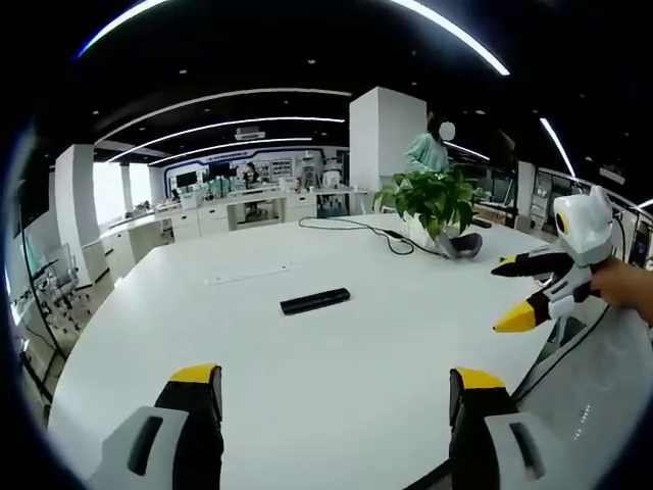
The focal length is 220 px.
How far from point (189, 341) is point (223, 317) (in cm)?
9.6

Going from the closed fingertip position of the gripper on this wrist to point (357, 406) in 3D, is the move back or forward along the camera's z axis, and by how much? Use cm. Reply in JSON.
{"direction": "forward", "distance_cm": 11.0}

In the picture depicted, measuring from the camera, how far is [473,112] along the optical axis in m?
2.802

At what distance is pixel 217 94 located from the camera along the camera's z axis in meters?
2.408

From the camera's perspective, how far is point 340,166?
15.265 ft

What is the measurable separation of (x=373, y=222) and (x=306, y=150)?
4.608 meters

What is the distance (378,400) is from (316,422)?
3.37 inches

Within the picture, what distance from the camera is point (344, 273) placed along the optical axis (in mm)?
589

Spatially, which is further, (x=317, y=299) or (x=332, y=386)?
(x=317, y=299)

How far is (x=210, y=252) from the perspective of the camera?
0.754 metres

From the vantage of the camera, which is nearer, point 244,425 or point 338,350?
point 244,425

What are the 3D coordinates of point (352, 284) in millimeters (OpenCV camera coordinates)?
(35, 56, 534)

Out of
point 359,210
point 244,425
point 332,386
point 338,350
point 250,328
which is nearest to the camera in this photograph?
point 244,425

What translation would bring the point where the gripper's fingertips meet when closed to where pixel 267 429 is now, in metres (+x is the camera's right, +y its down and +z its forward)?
(-0.085, 0.156, 0.072)

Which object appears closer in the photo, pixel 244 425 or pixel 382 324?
pixel 244 425

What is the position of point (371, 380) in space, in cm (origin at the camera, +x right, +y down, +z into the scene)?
(4.8, 17.0, 27.5)

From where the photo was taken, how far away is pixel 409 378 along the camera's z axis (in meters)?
0.272

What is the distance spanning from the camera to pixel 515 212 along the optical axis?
1421mm

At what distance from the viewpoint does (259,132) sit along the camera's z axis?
442.7 centimetres

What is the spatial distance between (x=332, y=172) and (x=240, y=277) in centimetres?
323.9

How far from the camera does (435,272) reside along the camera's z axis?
1.917 feet

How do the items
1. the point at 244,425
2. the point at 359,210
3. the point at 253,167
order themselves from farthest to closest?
1. the point at 253,167
2. the point at 359,210
3. the point at 244,425

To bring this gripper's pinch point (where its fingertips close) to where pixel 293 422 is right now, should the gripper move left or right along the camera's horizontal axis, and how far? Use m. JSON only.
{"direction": "left", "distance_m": 0.054}

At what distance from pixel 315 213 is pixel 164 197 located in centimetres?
445.4

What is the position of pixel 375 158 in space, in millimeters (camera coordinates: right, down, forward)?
(557, -1530, 2919)

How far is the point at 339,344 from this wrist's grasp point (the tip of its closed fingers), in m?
0.239

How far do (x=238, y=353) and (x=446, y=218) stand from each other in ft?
2.234
